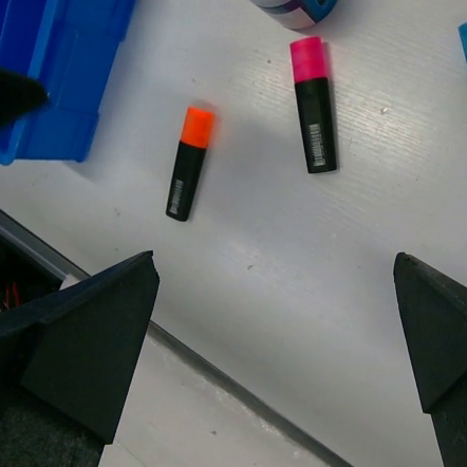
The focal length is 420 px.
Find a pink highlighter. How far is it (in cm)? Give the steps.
Position in the image: (307, 52)
Edge pixels: (306, 38), (322, 172)
Apparent span = sqrt((322 - 306)**2 + (172 - 38)**2) = 135 px
True span ~ 10.5 cm
Depth = focal length * true span / apparent span = 420 * 10.5 / 135 = 32.7 cm
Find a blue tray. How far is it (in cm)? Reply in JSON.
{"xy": [50, 20], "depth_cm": 33.7}
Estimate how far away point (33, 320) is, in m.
0.085
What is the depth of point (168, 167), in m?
0.404
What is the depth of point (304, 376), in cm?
36.2
